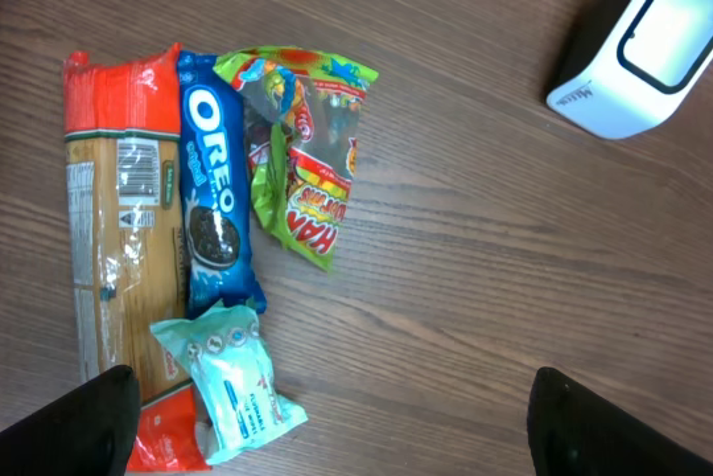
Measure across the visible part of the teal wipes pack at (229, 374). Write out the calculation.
Real span ≈ 10.7 cm
Edge pixels: (204, 314), (260, 445)
Apparent span = √((260 - 204)² + (445 - 314)²) = 142 px
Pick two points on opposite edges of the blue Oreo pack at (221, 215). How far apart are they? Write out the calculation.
Real span ≈ 18.0 cm
Edge pixels: (213, 55), (226, 306)
Apparent span = √((226 - 213)² + (306 - 55)²) = 251 px
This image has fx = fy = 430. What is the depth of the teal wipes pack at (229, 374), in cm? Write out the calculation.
Distance = focal length · real span / apparent span = 430 · 10.7 / 142 = 32.4 cm
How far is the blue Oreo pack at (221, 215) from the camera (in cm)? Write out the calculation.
Distance = focal length · real span / apparent span = 430 · 18.0 / 251 = 30.8 cm
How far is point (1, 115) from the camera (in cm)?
30.6
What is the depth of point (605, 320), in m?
0.419
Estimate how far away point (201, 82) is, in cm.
30.1
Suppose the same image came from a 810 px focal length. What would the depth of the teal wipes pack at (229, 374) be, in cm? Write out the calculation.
Distance = focal length · real span / apparent span = 810 · 10.7 / 142 = 61.0 cm
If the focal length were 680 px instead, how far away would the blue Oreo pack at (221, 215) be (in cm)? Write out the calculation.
Distance = focal length · real span / apparent span = 680 · 18.0 / 251 = 48.8 cm
